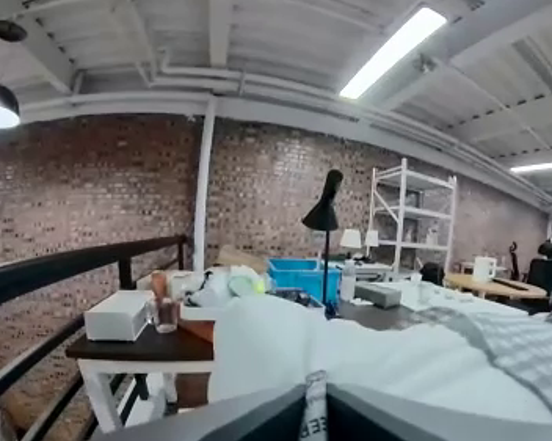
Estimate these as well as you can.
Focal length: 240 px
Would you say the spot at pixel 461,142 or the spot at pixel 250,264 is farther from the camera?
The spot at pixel 461,142.

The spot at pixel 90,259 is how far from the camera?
0.74m.

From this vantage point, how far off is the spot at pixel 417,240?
3.24m.

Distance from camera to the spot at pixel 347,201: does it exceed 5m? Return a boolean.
False

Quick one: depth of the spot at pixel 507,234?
3.70m.

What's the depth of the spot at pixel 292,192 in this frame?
2.93m.

